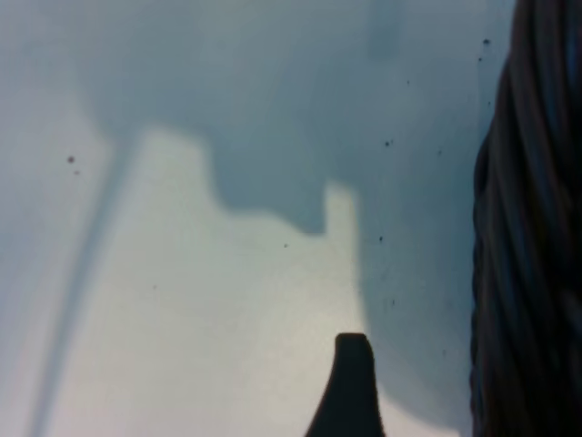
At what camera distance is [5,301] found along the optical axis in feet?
0.572
